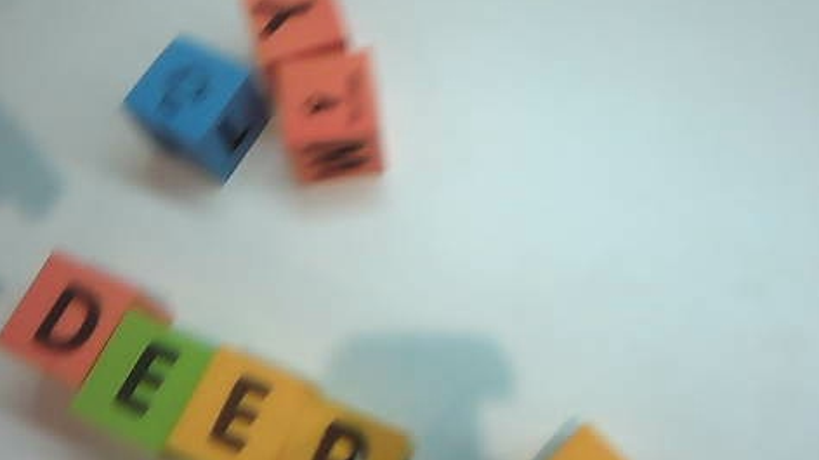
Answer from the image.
Query: If the photo is rotated 180 degrees, on which side of the red-orange block at (73, 304) does the blue block at (196, 101) appear, right or left?
A. left
B. right
Result: A
Query: Which side edge of the image, left or right, would the green block at (151, 365) reach if pushed sideways along the longest route out?
A. left
B. right
Result: B
Query: If the robot collected items in top-down order as shown in the photo, which of the blue block at (196, 101) or the red-orange block at (73, 304) would be collected later?
A. the blue block
B. the red-orange block
Result: B
Query: If this image were a map with north pointing down, which of the blue block at (196, 101) or the green block at (151, 365) would lie further north?
A. the blue block
B. the green block
Result: B
Query: In 'from the camera, the blue block at (196, 101) is on the ___ of the red-orange block at (73, 304)', which option is correct, right or left?
A. left
B. right
Result: B
